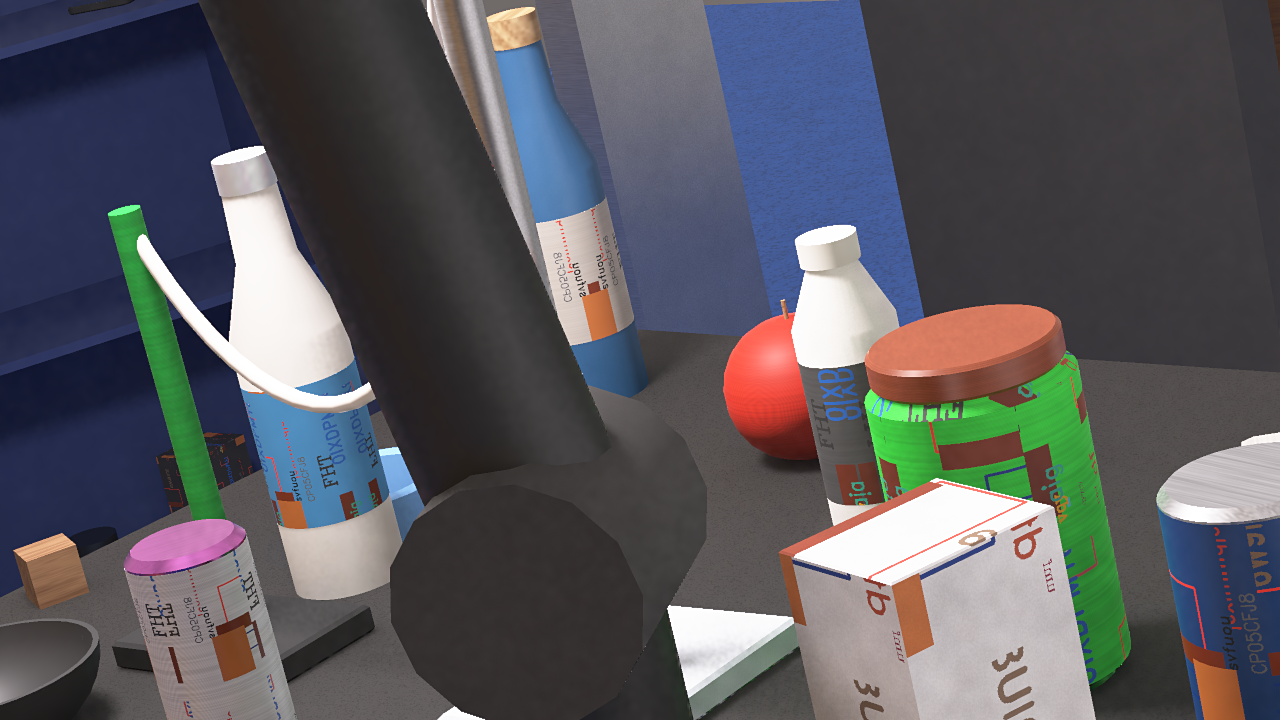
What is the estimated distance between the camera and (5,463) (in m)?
3.560

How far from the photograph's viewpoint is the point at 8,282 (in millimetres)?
3525

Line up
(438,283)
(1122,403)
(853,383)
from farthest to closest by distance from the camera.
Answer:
(1122,403)
(853,383)
(438,283)

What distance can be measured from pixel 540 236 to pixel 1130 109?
1.324 meters

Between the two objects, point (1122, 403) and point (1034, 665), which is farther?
point (1122, 403)

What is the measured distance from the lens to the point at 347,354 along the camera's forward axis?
1.615m

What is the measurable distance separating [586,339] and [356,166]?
2.432ft

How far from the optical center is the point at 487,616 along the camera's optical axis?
44.29 inches

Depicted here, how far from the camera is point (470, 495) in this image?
111.1 centimetres

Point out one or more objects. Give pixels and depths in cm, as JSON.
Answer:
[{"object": "block", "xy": [51, 571], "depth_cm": 171.8}]

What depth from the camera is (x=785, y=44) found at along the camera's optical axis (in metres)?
7.218

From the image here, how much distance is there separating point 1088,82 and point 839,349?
158.1 centimetres

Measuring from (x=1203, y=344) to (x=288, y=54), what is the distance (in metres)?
2.084

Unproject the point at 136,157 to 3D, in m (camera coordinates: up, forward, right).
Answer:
(0.227, 3.557, -0.564)

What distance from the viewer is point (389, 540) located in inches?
64.48

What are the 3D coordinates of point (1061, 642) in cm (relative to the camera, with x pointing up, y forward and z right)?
(-10.3, 115.8, 15.4)

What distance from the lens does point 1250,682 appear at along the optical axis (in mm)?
1193

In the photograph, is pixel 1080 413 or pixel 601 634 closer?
pixel 601 634
